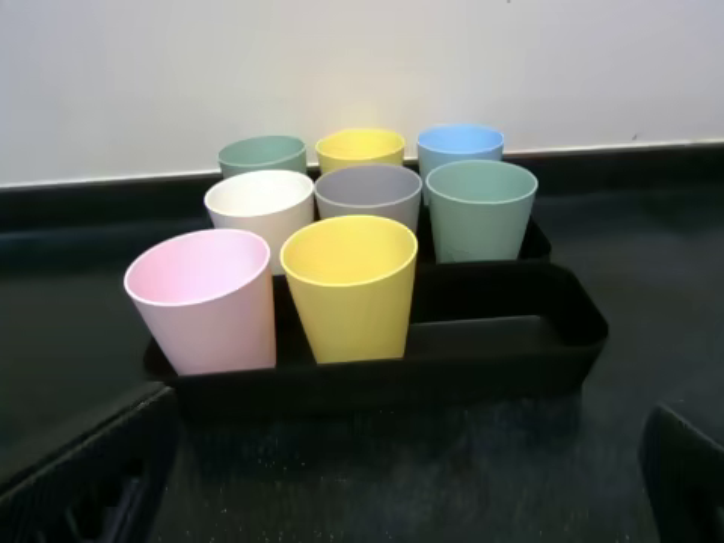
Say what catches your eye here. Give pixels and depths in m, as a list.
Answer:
- pink cup (202, 303): 0.235 m
- yellow cup (352, 287): 0.237 m
- black tray (576, 323): 0.296 m

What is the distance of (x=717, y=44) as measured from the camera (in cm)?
43.2

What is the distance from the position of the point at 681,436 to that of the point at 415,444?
19.2 centimetres

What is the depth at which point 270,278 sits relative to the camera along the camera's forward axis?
271 millimetres

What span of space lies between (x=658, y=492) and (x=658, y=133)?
1.612 ft

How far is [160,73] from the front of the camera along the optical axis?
439 mm

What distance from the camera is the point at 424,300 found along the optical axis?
13.11 inches

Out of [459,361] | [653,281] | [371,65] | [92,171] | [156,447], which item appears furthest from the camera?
[92,171]

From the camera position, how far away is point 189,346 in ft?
0.817

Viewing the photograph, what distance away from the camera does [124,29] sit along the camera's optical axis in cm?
42.0

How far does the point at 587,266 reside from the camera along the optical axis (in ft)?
1.290

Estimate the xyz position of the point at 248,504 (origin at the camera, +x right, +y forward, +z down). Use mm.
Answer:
(-55, 239, 113)

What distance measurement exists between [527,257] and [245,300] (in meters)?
0.211

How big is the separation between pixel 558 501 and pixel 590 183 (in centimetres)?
35.7

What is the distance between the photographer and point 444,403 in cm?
27.8

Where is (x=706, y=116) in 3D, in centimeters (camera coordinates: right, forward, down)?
(34.3, 46.7, -15.4)

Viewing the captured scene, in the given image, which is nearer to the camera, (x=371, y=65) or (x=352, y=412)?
(x=352, y=412)

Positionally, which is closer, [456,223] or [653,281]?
[456,223]
